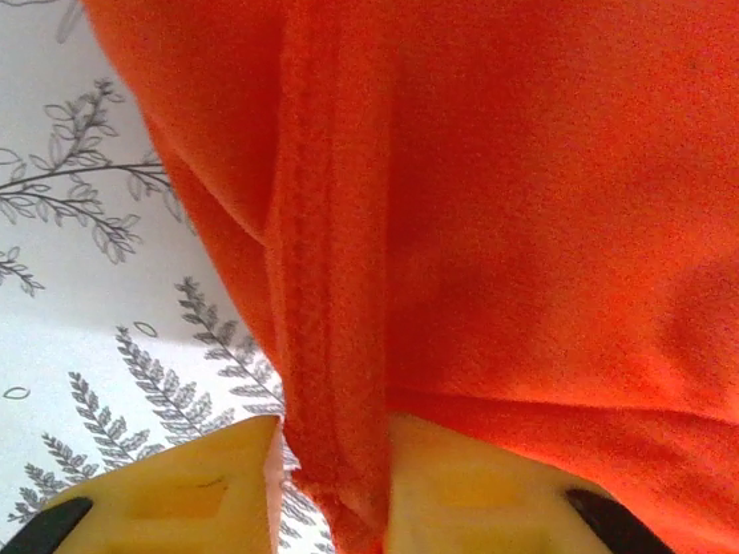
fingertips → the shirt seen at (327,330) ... 0.02 metres
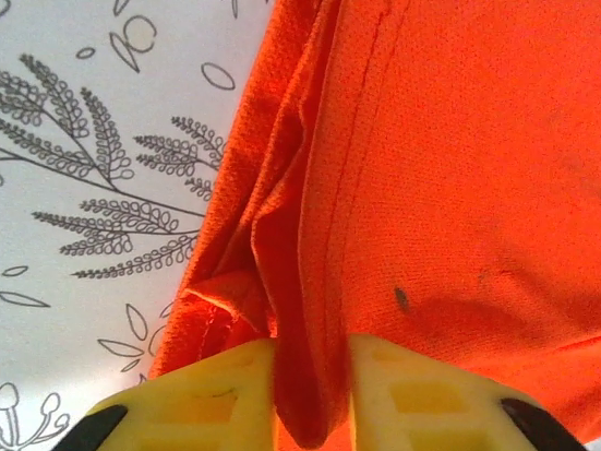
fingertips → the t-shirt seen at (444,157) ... 0.07 metres
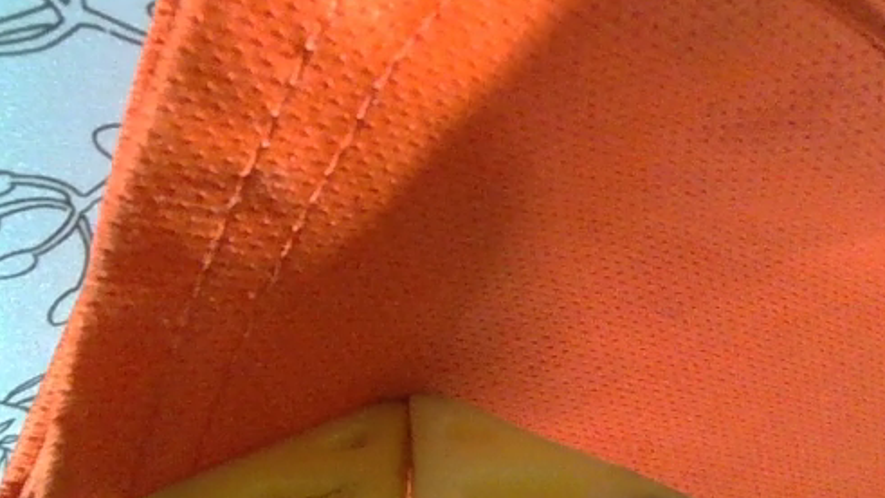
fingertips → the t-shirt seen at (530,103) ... 0.05 metres
